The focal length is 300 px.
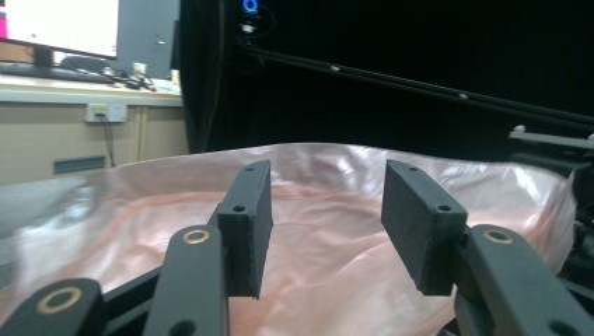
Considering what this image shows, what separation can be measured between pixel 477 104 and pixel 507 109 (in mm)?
86

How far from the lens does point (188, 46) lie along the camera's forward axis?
1.357 metres

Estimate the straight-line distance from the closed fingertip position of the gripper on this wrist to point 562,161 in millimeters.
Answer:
190

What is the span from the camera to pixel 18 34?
1358 mm

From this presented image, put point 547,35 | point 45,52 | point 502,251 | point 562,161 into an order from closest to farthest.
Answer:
point 502,251, point 562,161, point 547,35, point 45,52

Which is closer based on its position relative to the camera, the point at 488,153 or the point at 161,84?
the point at 488,153

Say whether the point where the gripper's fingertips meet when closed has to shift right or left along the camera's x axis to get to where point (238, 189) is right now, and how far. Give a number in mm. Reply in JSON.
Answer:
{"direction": "left", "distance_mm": 28}

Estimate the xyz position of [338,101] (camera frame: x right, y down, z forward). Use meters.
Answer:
(0.177, -0.280, 1.289)

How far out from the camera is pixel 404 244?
94 mm

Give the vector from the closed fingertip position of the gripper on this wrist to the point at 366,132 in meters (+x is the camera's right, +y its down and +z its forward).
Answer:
(0.277, -0.151, 1.137)

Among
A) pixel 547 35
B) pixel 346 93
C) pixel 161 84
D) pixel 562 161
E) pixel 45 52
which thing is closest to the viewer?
pixel 562 161

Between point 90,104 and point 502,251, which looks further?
point 90,104

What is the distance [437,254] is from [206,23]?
59.36 inches

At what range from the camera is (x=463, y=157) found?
3.467 feet

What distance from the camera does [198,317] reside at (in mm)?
49

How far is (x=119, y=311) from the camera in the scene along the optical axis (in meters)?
0.062

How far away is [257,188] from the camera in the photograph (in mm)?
90

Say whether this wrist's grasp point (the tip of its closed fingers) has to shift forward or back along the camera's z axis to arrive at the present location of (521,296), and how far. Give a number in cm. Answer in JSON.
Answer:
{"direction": "back", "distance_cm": 6.0}

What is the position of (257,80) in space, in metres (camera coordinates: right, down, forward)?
(-0.199, -0.439, 1.530)

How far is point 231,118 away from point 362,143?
69.9 cm

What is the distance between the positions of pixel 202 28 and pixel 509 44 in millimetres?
1186

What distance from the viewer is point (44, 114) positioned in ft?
4.052

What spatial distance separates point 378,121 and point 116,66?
1637 mm

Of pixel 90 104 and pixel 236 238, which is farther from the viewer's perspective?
pixel 90 104

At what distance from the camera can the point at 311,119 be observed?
4.574 ft

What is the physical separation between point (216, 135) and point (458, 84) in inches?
43.59

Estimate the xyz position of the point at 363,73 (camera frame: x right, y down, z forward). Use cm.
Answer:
(25.7, -36.1, 116.3)
